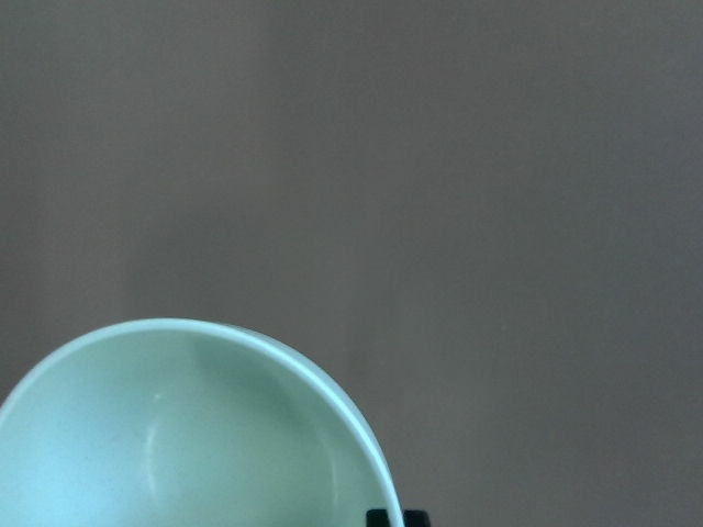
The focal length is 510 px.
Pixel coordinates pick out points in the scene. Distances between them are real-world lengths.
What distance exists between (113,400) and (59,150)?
186 millimetres

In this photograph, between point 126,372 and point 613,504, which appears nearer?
point 126,372

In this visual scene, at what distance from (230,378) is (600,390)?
14.3 cm

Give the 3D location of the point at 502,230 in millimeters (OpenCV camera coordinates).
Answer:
(62, -13, 211)

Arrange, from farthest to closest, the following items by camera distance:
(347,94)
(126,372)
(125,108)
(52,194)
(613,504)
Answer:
(52,194), (125,108), (347,94), (613,504), (126,372)

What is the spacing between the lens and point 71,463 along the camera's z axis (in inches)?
6.91

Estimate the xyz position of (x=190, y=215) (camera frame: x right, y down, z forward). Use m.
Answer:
(-0.085, -0.024, 0.266)

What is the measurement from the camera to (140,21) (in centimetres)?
27.3

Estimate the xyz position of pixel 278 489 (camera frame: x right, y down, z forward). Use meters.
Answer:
(-0.027, 0.083, 0.186)

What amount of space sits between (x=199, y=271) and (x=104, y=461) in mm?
108

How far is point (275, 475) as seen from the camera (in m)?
0.186

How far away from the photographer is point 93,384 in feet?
0.573

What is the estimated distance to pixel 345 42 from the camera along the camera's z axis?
9.16 inches

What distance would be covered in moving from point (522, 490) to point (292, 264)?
14.2 centimetres

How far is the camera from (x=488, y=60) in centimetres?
21.1

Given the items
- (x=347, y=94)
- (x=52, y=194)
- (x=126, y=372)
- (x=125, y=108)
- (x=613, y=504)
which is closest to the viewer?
(x=126, y=372)

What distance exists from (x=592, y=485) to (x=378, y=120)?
17.7 centimetres

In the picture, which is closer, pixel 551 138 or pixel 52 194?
pixel 551 138

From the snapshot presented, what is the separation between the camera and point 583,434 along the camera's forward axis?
0.203 metres

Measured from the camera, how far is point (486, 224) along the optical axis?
21.4cm

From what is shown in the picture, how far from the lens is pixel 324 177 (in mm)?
239

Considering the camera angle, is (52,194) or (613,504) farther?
(52,194)

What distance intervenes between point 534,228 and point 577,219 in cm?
1.6
